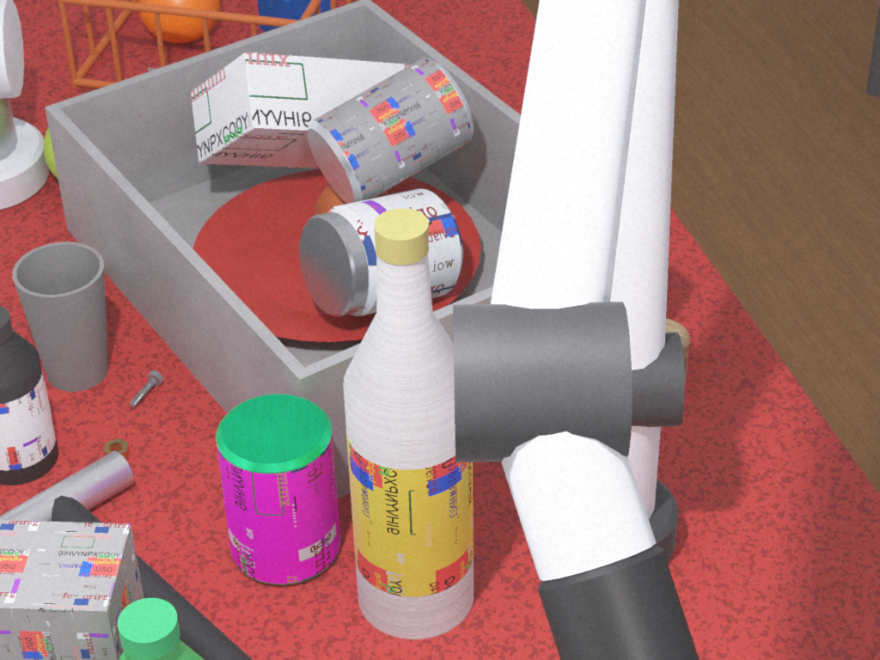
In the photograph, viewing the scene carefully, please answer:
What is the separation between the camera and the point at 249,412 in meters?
1.18

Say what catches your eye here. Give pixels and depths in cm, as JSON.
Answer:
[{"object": "box", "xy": [274, 106], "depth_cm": 141.0}, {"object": "nut", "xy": [118, 447], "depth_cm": 131.1}]

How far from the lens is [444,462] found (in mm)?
1081

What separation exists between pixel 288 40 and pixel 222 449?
49.7 cm

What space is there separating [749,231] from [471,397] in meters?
2.09

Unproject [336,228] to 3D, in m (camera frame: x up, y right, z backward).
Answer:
(0.074, -0.075, -1.333)

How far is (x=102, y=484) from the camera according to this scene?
125.7cm

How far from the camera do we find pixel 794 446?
1.30 meters

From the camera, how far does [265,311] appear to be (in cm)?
141.1

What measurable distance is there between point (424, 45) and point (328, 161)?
175 mm

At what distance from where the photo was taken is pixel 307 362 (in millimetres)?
1380

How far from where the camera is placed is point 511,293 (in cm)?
68.4

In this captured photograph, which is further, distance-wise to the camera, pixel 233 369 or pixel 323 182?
pixel 323 182

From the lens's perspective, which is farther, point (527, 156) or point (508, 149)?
point (508, 149)

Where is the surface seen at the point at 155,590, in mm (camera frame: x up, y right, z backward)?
(-167, -183, -1174)

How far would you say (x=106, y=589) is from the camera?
0.98 metres

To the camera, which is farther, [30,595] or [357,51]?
[357,51]

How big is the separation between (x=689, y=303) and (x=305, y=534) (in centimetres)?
40.7
